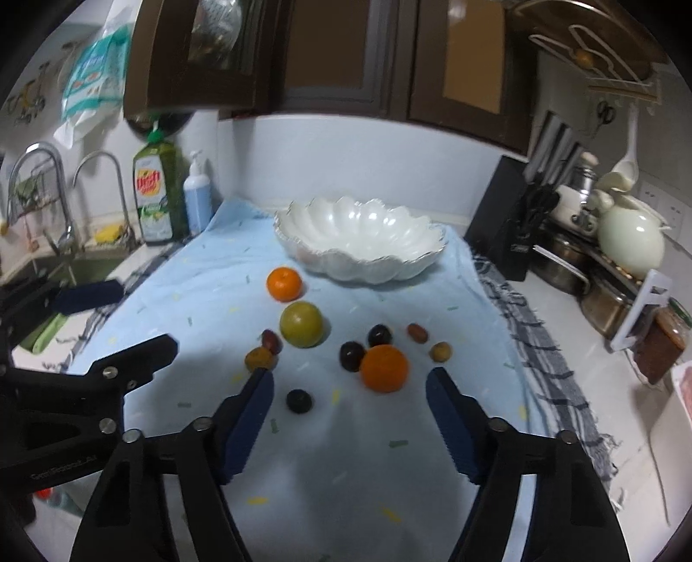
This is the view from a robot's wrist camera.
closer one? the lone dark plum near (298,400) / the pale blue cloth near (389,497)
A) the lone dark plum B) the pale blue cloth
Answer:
B)
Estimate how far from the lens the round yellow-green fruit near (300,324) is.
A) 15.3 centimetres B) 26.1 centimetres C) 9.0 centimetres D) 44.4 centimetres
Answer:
B)
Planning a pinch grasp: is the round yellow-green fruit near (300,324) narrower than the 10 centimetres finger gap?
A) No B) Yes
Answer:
B)
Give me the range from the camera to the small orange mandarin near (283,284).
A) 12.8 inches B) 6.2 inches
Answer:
A)
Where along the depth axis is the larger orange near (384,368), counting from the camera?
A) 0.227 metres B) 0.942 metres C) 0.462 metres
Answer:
A)
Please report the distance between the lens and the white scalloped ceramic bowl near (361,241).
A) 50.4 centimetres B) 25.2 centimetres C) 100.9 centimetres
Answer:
A)
